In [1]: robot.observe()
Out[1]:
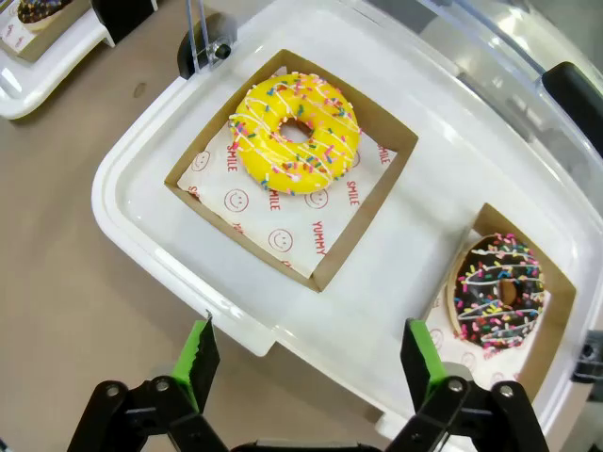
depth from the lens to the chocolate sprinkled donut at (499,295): 9.1 inches
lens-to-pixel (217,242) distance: 9.4 inches
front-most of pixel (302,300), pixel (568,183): Pixel (302,300)
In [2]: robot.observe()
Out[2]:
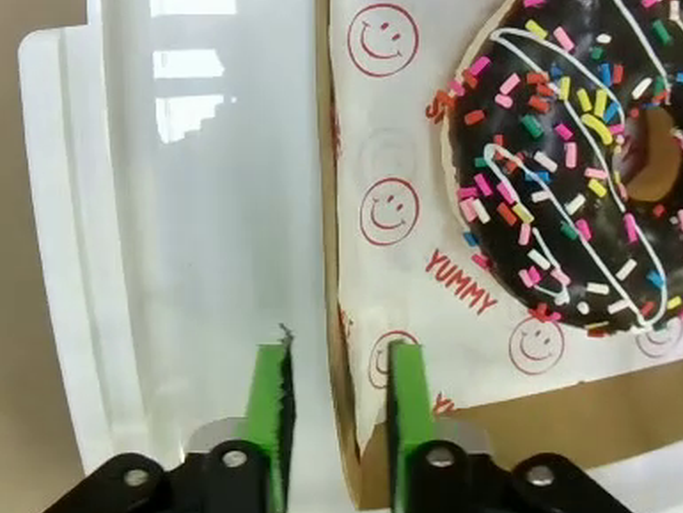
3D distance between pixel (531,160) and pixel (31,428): 6.4 inches
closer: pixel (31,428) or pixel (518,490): Pixel (518,490)
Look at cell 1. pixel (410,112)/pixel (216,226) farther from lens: Pixel (410,112)
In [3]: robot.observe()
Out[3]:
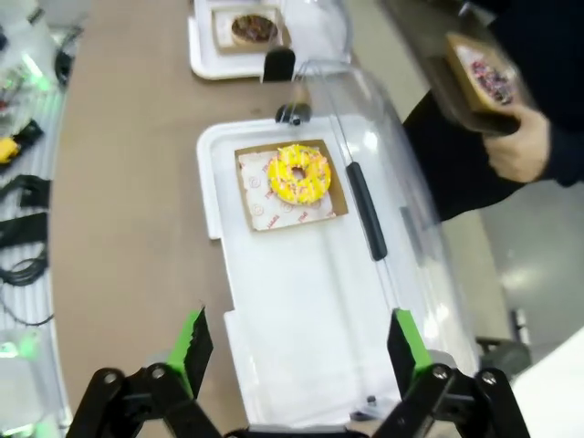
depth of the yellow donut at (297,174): 19.1 inches
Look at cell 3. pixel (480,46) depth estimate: 16.3 inches
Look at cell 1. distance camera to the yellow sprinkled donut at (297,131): 10.0 inches
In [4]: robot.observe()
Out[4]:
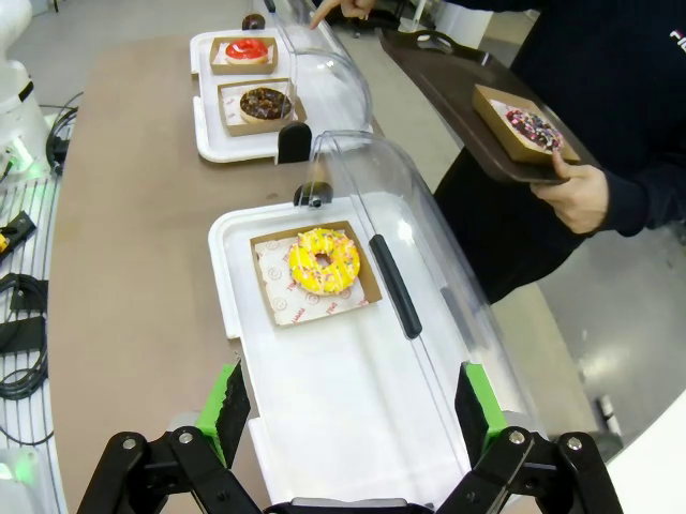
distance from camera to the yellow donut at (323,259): 19.9 inches
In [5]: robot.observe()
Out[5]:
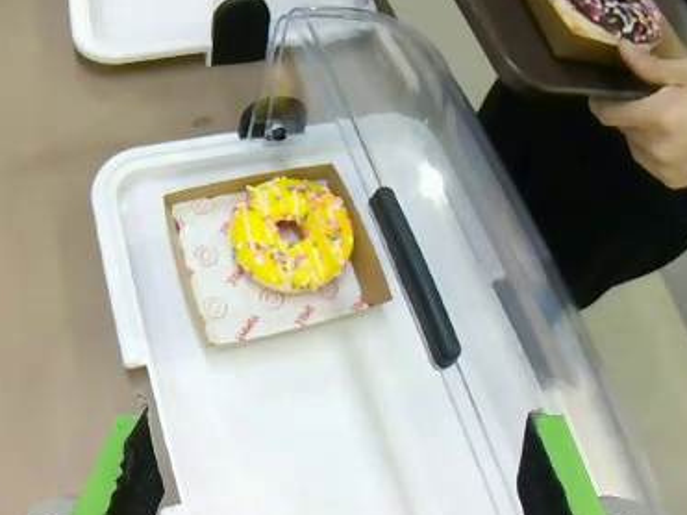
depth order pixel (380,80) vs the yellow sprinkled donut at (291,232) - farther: The yellow sprinkled donut at (291,232)
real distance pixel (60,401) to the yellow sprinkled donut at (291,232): 8.3 inches
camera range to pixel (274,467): 17.4 inches
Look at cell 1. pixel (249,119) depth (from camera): 8.8 inches
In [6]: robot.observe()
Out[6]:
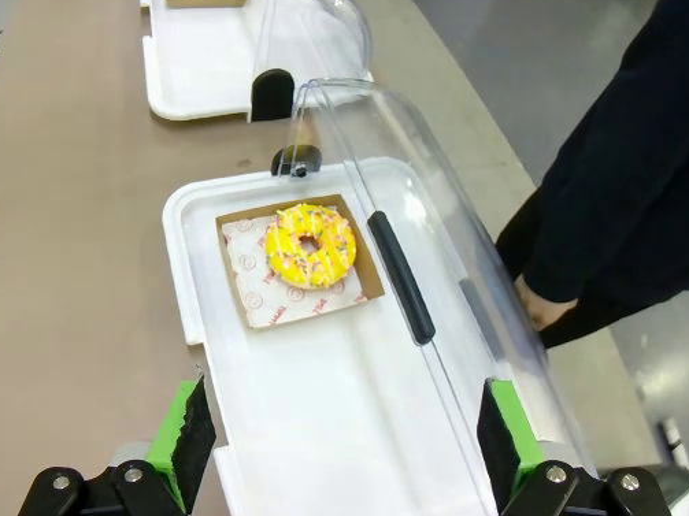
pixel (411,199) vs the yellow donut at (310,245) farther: The yellow donut at (310,245)
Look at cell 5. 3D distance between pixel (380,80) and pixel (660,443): 57.4 inches
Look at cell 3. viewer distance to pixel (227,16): 23.7 inches
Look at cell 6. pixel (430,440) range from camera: 17.9 inches
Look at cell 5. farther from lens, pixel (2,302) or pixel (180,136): Pixel (180,136)
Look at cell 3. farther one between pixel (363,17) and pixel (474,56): Pixel (363,17)
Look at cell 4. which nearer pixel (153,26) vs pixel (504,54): Pixel (153,26)
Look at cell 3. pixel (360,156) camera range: 21.2 inches
